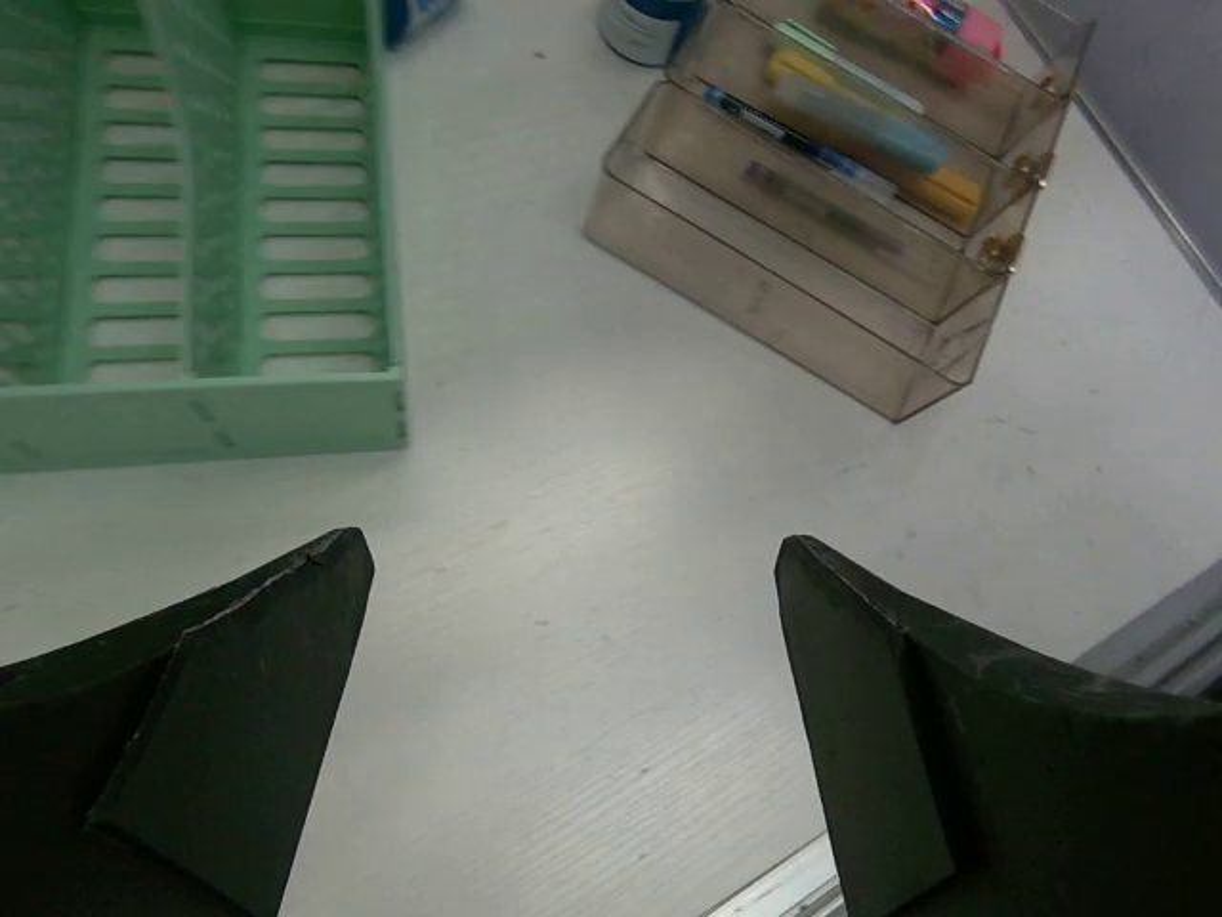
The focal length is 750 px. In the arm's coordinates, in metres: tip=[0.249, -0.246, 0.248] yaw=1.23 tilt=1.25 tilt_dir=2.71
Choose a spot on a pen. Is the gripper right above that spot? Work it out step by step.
Pen: at (871, 186)
Spot straight below the gripper: (474, 662)
Error right in the image ≈ 0.245 m
Error up in the image ≈ 0.313 m
Image right, in the arm's axes = (cos(yaw), sin(yaw)) = (cos(1.23), sin(1.23)) = (0.334, 0.942)
Image up, in the arm's axes = (-sin(yaw), cos(yaw)) = (-0.942, 0.334)
Move = error right * image right + error up * image up = 0.245 * (0.334, 0.942) + 0.313 * (-0.942, 0.334) = (-0.213, 0.335) m
New position = tip + move = (0.249, -0.246) + (-0.213, 0.335) = (0.036, 0.089) m
Distance to move = sqrt((-0.213)^2 + 0.335^2) = 0.397 m
Lined up (within 0.02 m)? 0.397 >= 0.02, so no
